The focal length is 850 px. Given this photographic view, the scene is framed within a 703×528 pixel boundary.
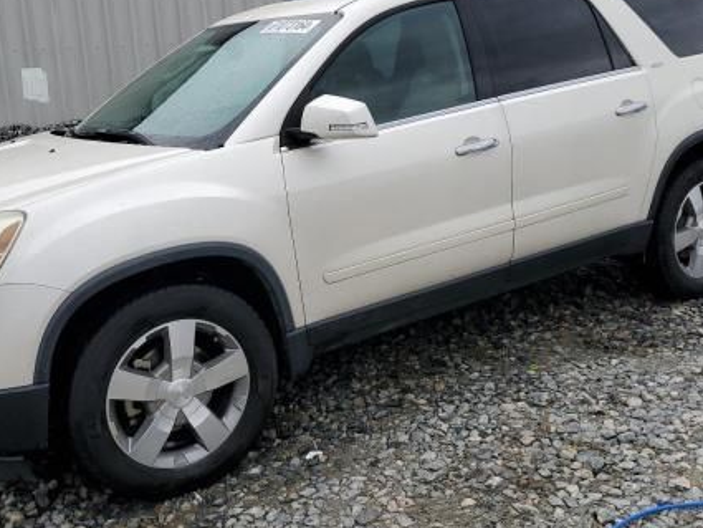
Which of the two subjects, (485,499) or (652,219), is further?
(652,219)

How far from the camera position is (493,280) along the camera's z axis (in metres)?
3.82

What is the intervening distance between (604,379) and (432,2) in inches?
72.4

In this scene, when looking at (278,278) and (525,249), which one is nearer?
(278,278)

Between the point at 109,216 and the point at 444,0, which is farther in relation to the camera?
the point at 444,0

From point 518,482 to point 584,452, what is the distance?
34cm

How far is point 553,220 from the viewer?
12.9 feet

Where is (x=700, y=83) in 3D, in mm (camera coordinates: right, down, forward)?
(1793, -929, 4453)

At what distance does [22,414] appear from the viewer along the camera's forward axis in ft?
8.67

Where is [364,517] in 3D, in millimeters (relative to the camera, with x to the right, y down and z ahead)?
(43, 861, 2937)

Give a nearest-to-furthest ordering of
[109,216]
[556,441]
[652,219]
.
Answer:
[109,216]
[556,441]
[652,219]

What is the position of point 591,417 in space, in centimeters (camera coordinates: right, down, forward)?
(97, 63, 354)

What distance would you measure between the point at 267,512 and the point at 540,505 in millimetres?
936

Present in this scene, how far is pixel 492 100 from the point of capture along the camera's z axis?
3.71 metres

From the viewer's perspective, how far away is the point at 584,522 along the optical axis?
2.85m

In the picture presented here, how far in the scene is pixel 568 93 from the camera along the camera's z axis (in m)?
3.94

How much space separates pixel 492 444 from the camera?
338 cm

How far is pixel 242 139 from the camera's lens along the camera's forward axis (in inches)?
122

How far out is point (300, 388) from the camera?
3.95m

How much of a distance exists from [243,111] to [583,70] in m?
1.77

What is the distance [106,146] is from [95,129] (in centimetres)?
46

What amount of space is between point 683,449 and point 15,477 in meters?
2.40

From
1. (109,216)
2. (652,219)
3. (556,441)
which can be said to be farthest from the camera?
(652,219)
